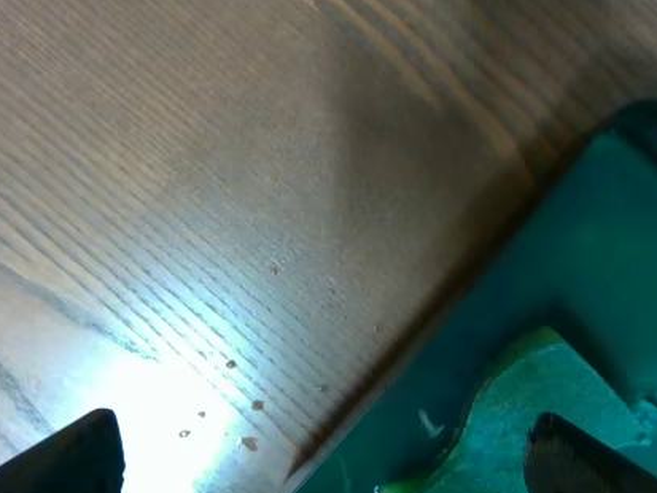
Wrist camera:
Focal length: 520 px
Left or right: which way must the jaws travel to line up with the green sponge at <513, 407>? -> Right.
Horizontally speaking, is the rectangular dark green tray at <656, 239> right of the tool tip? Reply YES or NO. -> YES.
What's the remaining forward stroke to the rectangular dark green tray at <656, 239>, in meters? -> 0.164 m.
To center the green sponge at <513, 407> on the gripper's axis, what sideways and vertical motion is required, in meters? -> 0.086 m to the right, then 0.095 m down.
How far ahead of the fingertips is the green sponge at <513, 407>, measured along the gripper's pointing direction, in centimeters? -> 11.2 cm.
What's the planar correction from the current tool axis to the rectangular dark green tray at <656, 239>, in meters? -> 0.165 m to the right, then 0.033 m down.
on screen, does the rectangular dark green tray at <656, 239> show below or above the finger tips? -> Above.
